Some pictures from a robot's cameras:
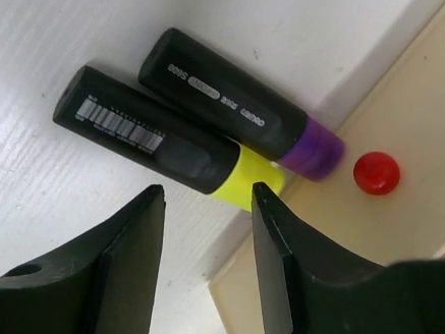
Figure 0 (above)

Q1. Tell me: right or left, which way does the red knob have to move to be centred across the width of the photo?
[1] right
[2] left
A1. [2]

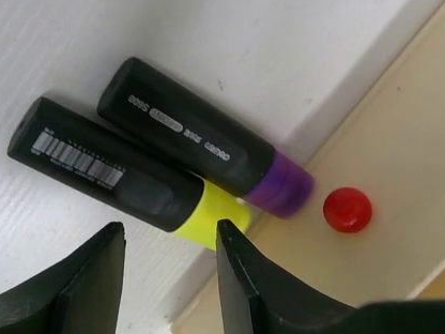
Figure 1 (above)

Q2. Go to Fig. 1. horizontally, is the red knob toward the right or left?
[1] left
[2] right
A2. [2]

